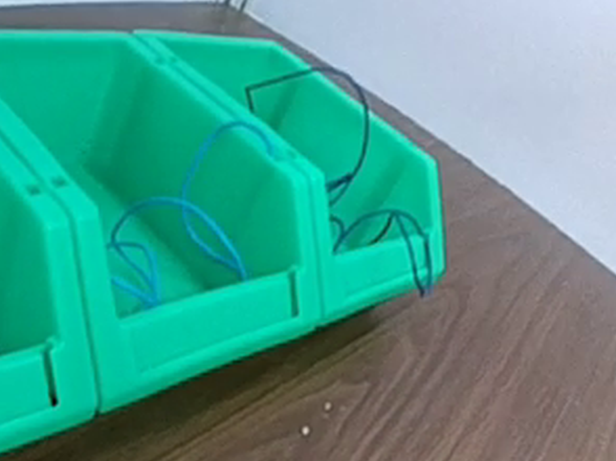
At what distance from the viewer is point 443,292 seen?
45.0 cm

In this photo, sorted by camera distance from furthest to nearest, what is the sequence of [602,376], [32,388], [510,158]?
[510,158] > [602,376] > [32,388]

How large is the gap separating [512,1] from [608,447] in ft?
1.56

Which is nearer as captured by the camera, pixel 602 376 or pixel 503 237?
pixel 602 376

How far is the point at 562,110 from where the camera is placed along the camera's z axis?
0.70 m

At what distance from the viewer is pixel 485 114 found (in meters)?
0.74

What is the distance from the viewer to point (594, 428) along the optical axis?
0.41 meters

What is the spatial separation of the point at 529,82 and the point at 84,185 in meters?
0.51

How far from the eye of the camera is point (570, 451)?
37.3cm

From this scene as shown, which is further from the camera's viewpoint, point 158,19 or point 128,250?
point 158,19

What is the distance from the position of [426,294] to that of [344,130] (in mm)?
111

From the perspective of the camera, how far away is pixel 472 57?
28.86 inches

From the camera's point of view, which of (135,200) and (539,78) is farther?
(539,78)

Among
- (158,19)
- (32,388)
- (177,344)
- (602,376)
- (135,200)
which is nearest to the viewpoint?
(32,388)

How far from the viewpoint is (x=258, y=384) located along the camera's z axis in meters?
0.31

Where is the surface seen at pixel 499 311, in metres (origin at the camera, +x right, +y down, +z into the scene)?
(0.131, 0.052, 0.467)

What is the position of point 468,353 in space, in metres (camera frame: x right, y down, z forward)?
(0.095, 0.070, 0.405)

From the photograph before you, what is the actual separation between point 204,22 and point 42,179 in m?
0.54

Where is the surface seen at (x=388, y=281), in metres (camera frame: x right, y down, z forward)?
(0.041, 0.026, 0.358)

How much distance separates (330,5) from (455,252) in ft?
1.36

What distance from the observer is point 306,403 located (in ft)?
1.02

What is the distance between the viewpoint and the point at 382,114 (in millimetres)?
706

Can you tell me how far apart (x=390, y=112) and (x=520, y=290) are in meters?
0.28
